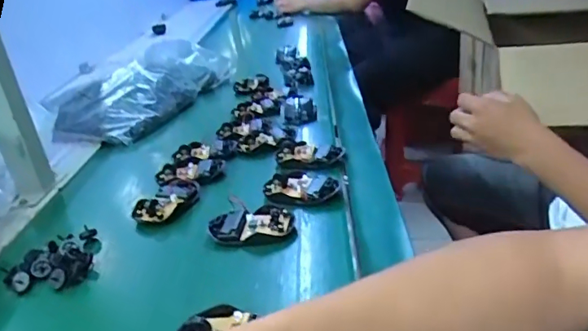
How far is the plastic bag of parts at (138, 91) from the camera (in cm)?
99.9
